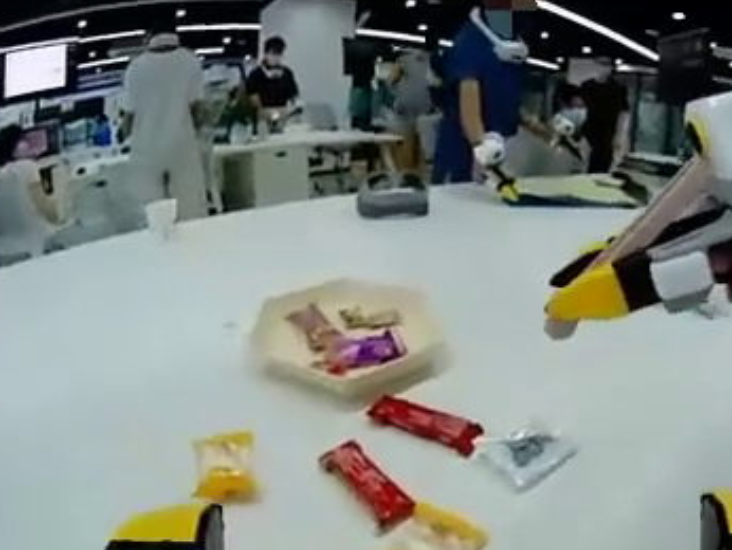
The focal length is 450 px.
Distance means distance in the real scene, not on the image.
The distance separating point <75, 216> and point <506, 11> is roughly 2.41 meters.
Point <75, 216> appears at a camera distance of 2.18 meters.
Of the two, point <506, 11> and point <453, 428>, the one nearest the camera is point <453, 428>.
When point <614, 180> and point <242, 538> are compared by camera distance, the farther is point <614, 180>.
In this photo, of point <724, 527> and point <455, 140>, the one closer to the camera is point <724, 527>.
